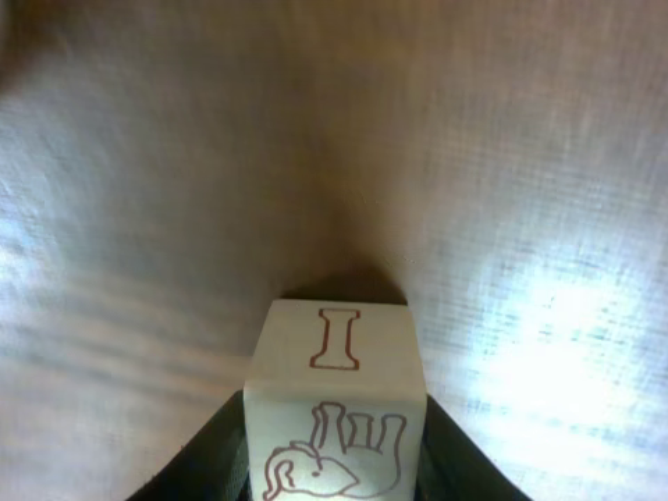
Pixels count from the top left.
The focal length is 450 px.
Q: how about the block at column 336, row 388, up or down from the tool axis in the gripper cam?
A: up
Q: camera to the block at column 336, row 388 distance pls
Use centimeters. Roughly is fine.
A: 8
